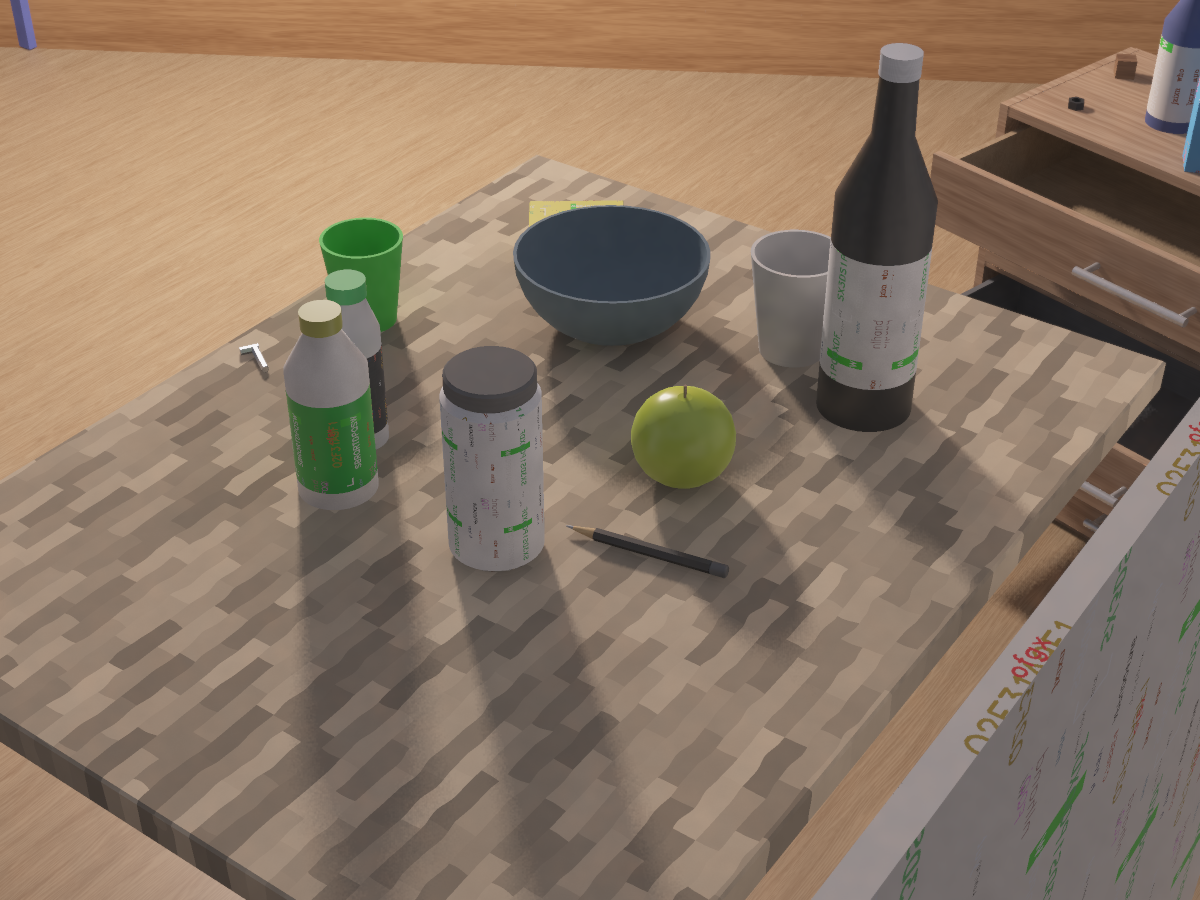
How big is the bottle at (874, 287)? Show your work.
True span ≈ 30.5 cm
Edge pixels: (857, 430), (905, 43)
Span in pixels = √((905 - 857)² + (430 - 43)²) = 390 px
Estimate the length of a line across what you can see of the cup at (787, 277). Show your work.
True span ≈ 11.2 cm
Edge pixels: (780, 365), (792, 230)
Span in pixels = √((792 - 780)² + (365 - 230)²) = 136 px
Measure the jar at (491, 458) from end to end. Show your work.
True span ≈ 16.0 cm
Edge pixels: (489, 346), (494, 571)
Span in pixels = √((494 - 489)² + (571 - 346)²) = 225 px
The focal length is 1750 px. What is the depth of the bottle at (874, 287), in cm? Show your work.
Depth = focal length × true span / span in pixels = 1750 × 30.5 / 390 = 136.9 cm
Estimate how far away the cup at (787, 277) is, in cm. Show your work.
Depth = focal length × true span / span in pixels = 1750 × 11.2 / 136 = 144.1 cm
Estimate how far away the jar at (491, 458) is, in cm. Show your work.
Depth = focal length × true span / span in pixels = 1750 × 16.0 / 225 = 124.4 cm
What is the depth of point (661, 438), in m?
1.274
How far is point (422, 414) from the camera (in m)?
1.395
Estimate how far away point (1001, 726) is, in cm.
80.9
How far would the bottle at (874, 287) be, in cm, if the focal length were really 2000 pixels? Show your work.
Depth = focal length × true span / span in pixels = 2000 × 30.5 / 390 = 156.4 cm
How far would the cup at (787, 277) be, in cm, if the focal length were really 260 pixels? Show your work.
Depth = focal length × true span / span in pixels = 260 × 11.2 / 136 = 21.4 cm
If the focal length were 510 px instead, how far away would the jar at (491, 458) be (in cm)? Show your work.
Depth = focal length × true span / span in pixels = 510 × 16.0 / 225 = 36.3 cm
